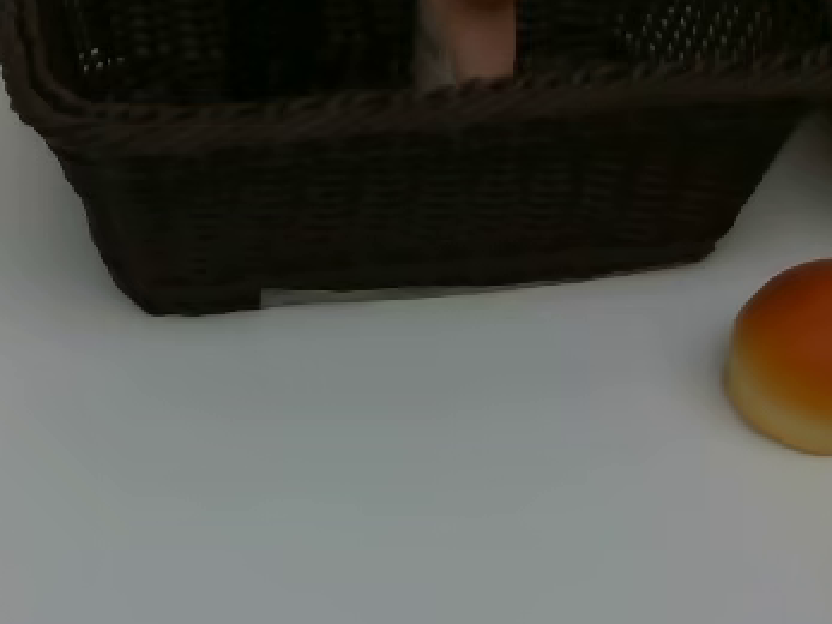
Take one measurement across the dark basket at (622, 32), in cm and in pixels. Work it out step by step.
True size ≈ 26.0 cm
Edges: (29, 124), (794, 124)
Apparent size = 794 - 29 = 765 px
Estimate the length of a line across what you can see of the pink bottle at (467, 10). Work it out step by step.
True size ≈ 3.7 cm
Edges: (422, 9), (513, 13)
Apparent size = √((513 - 422)² + (13 - 9)²) = 91 px
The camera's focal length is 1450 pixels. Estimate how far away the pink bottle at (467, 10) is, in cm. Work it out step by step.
Depth = focal length × true size / apparent size = 1450 × 3.7 / 91 = 59.0 cm
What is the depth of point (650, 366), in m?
0.538
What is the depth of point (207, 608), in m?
0.462
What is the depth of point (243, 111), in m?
0.468
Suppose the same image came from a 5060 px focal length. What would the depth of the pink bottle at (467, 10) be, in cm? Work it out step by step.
Depth = focal length × true size / apparent size = 5060 × 3.7 / 91 = 205.7 cm
